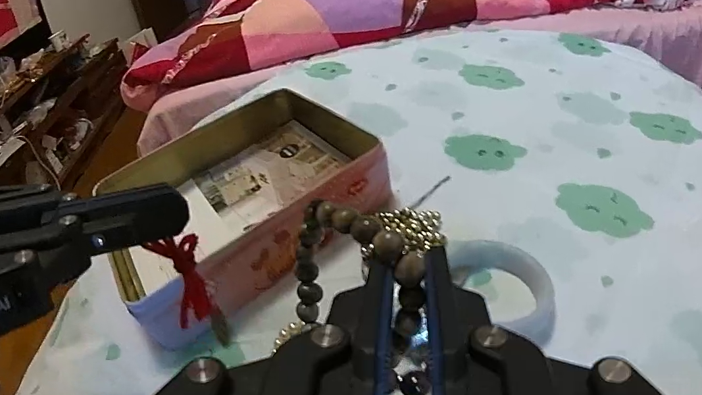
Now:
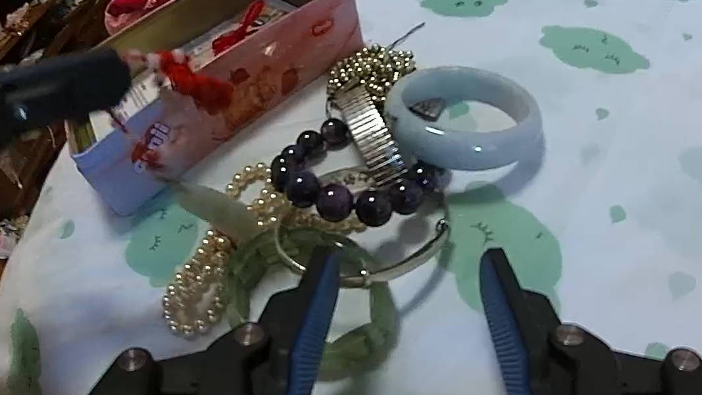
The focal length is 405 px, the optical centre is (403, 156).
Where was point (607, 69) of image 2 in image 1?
[615, 232]
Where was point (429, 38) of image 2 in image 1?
[454, 195]
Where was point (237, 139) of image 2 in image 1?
[277, 289]
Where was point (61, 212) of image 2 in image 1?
[103, 332]
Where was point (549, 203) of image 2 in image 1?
hidden
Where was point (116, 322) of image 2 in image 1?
out of view
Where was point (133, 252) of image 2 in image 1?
hidden
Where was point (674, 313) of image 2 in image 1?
out of view
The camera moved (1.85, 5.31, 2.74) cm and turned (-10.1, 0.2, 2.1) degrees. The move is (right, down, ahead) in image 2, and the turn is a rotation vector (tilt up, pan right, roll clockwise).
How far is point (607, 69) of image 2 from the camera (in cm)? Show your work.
Same point in image 1: (615, 232)
Lens distortion: too large to triangulate
Depth ≈ 21.0 cm
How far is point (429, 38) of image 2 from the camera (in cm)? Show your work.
Same point in image 1: (454, 195)
Lens distortion: small
Corrected for the turn = (454, 195) rotated by (10.1, -0.2, -2.1) degrees = (453, 122)
Parallax in y = 122 − 38 = 84 px
Pixels from centre = 122 − 156 = -34 px
Depth = (focal length × move down − pixels from centre × move ahead) ÷ parallax = (405 × 5.31 − (-34) × 2.74) ÷ 84 = (2150.55 − (-93.16)) ÷ 84 = 2243.71 ÷ 84 = 26.7 cm
